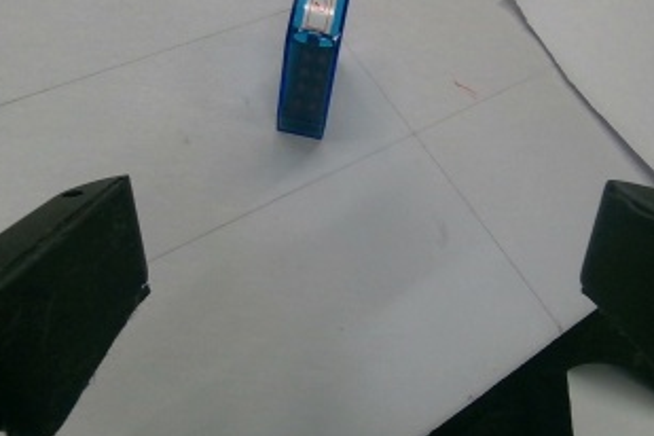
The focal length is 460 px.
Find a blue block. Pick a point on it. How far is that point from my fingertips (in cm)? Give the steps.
Where the fingertips would meet: pixel (352, 217), depth ≈ 10.8 cm
Blue block: pixel (312, 64), depth ≈ 16.5 cm
Ahead = object depth - fingertip depth = 16.5 - 10.8 = 5.7 cm
Right of the fingertips ≈ -1.2 cm
Down from the fingertips ≈ -5.8 cm
Distance = √(ahead² + right² + down²) = √(5.7² + (-1.2)² + (-5.8)²) = 8.2 cm
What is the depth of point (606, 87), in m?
0.241
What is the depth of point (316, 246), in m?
0.183
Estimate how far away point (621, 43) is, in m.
0.257
